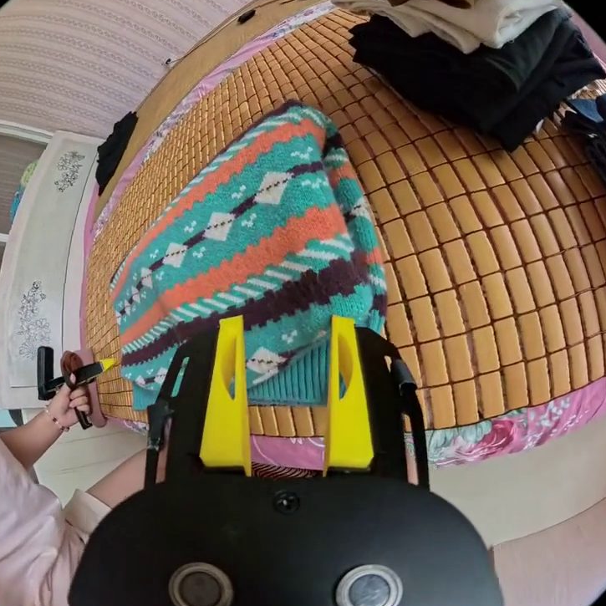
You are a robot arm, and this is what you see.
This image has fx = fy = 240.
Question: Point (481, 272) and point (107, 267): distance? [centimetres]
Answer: 95.7 cm

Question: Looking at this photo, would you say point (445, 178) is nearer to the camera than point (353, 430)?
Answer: no

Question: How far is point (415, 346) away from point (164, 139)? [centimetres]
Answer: 82.8 cm

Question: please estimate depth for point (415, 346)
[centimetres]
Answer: 18.9 cm

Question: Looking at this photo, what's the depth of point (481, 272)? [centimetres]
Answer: 16.6 cm

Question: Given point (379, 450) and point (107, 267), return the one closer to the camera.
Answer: point (379, 450)

